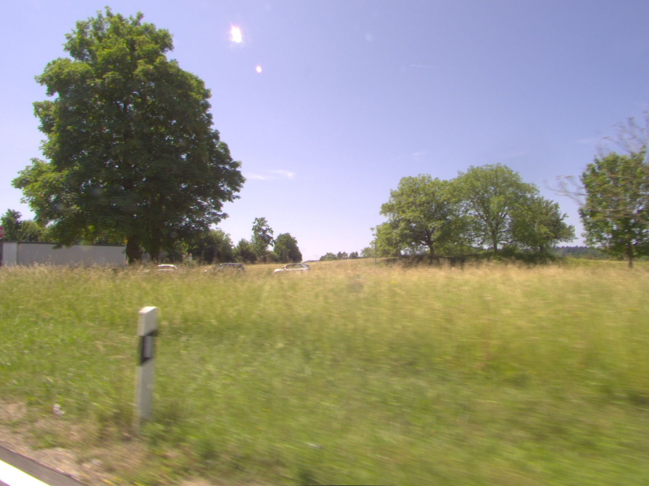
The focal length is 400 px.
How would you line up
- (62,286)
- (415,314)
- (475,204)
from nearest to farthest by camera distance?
(415,314)
(62,286)
(475,204)

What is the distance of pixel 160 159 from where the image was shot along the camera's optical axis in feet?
69.1

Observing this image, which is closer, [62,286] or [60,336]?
[60,336]

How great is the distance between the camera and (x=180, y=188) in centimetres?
2348

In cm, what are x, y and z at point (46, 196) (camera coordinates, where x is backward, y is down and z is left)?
(-1813, -196, 1217)

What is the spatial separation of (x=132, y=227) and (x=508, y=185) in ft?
170

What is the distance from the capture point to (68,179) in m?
19.2

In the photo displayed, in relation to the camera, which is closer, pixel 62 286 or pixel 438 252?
pixel 62 286

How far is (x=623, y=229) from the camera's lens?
2521cm

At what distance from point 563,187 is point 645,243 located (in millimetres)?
21884

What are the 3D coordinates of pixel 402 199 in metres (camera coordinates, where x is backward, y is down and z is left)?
(-53.71, -5.63, -10.66)

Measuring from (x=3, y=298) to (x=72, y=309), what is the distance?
3.01 m

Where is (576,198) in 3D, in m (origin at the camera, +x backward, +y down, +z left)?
(-9.70, -1.07, -6.31)

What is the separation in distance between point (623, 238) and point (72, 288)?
92.8ft

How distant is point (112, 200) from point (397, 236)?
39.4m

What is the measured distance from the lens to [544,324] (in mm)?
4839

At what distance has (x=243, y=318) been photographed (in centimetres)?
720

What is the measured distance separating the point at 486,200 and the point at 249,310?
175 feet

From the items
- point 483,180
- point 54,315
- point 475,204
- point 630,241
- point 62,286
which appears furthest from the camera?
point 475,204

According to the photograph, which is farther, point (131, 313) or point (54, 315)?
point (54, 315)

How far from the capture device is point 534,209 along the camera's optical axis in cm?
6224

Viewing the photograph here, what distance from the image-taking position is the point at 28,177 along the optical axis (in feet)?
66.0

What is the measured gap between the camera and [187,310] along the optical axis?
308 inches
